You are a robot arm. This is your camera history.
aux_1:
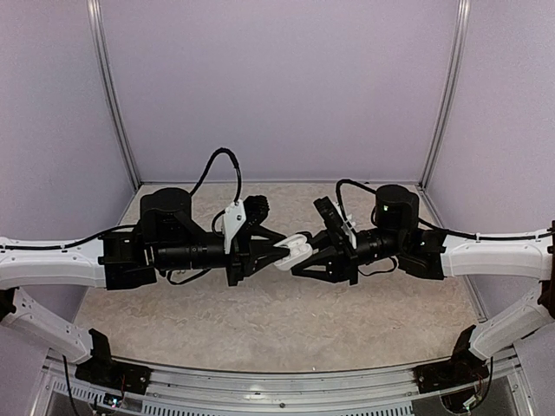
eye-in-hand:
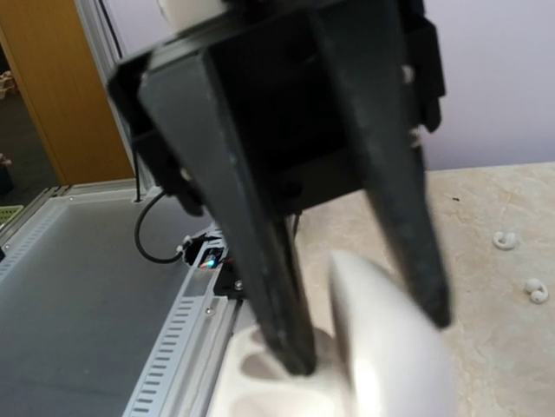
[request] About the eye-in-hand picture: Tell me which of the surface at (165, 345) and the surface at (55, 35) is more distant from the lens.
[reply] the surface at (55, 35)
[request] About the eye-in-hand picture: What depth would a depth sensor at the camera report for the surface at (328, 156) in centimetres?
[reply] around 13.9 centimeters
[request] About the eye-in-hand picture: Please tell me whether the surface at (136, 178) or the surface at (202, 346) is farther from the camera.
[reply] the surface at (136, 178)
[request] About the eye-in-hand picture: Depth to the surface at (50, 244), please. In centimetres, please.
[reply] around 71.2 centimeters
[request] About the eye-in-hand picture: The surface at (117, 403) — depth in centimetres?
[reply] around 41.2 centimeters
